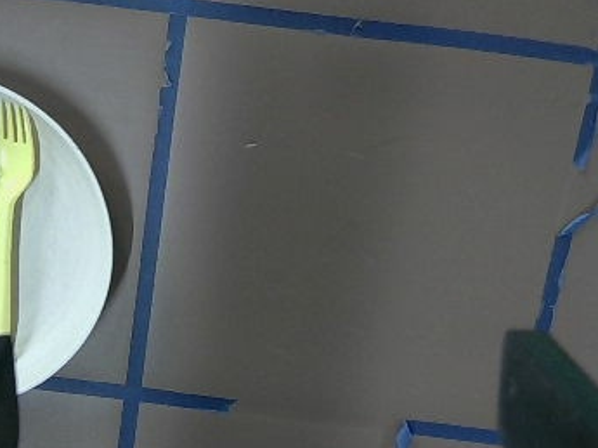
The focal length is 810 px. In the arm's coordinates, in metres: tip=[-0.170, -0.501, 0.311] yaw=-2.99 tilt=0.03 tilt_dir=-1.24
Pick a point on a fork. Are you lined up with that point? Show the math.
Fork: pixel (16, 143)
Where the gripper would land: (233, 130)
Gap right in the picture ≈ -0.123 m
Gap up in the picture ≈ -0.004 m
Picture right, in the arm's axes = (cos(yaw), sin(yaw)) = (cos(-2.99), sin(-2.99)) = (-0.989, -0.151)
Picture up, in the arm's axes = (-sin(yaw), cos(yaw)) = (0.151, -0.989)
Move = gap right × picture right + gap up × picture up = -0.123 × (-0.989, -0.151) + (-0.004) × (0.151, -0.989) = (0.121, 0.023) m
New position = tip + move = (-0.170, -0.501) + (0.121, 0.023) = (-0.049, -0.478) m
Distance to move = √(0.121² + 0.023²) = 0.123 m
Lined up (within 0.02 m)? 0.123 ≥ 0.02, so no
